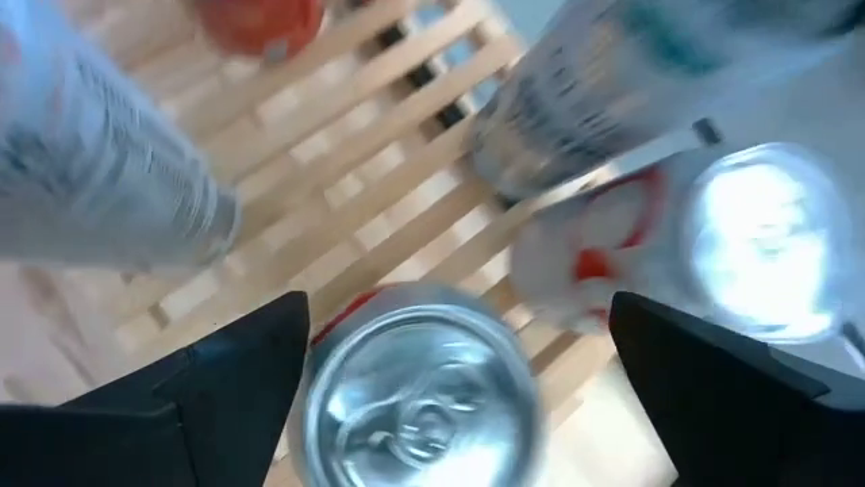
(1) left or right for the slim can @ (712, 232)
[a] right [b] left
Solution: a
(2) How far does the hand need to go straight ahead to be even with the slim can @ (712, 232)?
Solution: 0.013m
